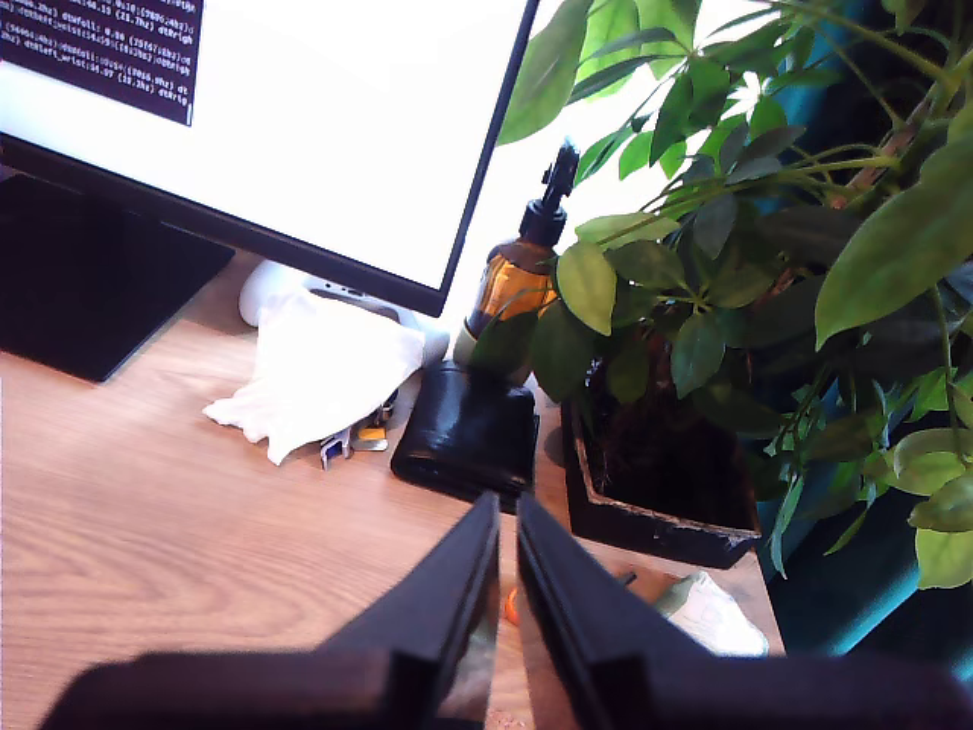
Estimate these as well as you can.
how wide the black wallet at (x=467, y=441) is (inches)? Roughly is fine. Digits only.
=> 3
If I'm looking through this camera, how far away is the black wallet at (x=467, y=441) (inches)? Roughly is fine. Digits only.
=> 18
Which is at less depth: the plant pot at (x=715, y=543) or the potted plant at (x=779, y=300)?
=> potted plant
